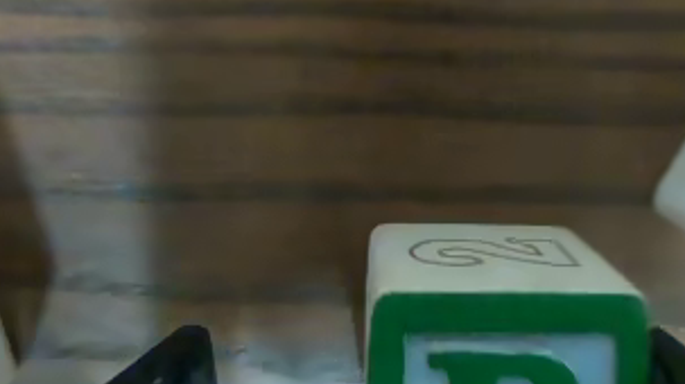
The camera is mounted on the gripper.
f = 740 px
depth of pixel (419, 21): 4.0 inches.
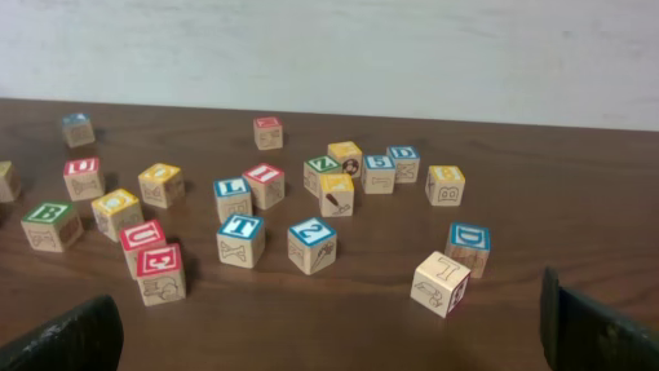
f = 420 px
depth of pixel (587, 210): 17.0 inches.
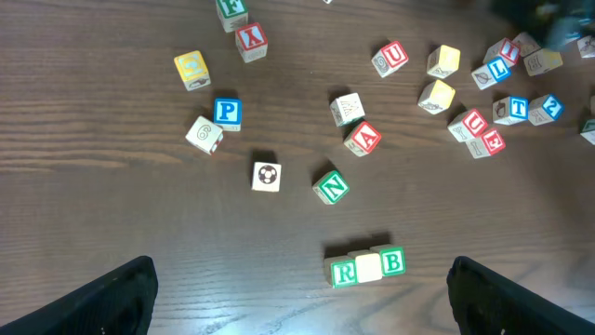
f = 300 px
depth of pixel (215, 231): 13.8 inches.
